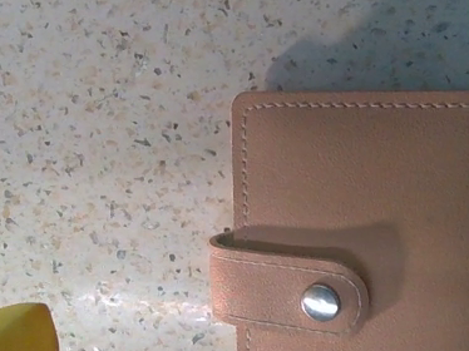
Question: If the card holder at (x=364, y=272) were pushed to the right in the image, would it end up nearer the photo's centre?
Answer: no

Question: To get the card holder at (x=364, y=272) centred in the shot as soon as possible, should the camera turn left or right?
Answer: right

